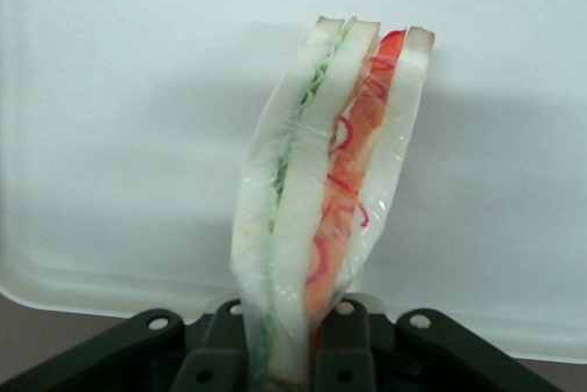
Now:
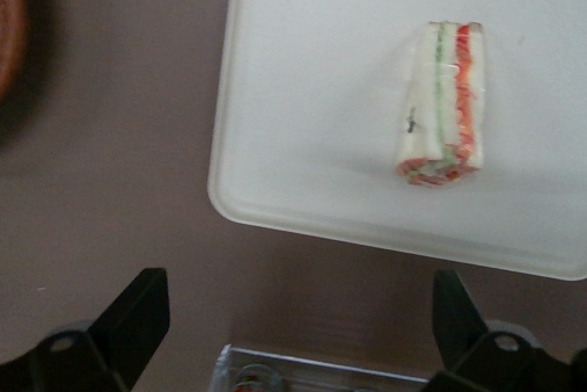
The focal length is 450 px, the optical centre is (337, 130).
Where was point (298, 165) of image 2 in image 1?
[140, 206]
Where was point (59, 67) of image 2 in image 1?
out of view
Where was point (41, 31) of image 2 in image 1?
out of view
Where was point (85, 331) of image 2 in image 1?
on the gripper
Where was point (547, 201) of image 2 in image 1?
[554, 248]
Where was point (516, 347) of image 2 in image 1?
on the gripper
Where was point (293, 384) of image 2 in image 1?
out of view
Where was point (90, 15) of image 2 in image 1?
out of view
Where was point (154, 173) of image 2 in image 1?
out of view
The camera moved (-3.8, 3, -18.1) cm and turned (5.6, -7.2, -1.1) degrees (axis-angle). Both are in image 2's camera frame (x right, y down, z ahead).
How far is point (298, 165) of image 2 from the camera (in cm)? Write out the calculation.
In image 1: (140, 206)
Lens distortion: small
Without the rotation = (140, 206) rotated by (-5.6, 7.2, 1.1) degrees = (199, 244)
Shift in x = 199 − 298 = -99 px
Pixels from centre = 199 − 337 = -138 px
Depth = (focal length × move right − pixels from centre × move ahead) / shift = (450 × (-3.8) − (-138) × (-18.1)) / (-99) = (-1710 − 2497.8) / (-99) = -4207.8 / (-99) = 42.5 cm
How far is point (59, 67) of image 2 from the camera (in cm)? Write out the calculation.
In image 1: out of view, so can't triangulate
Depth ≈ 42.9 cm
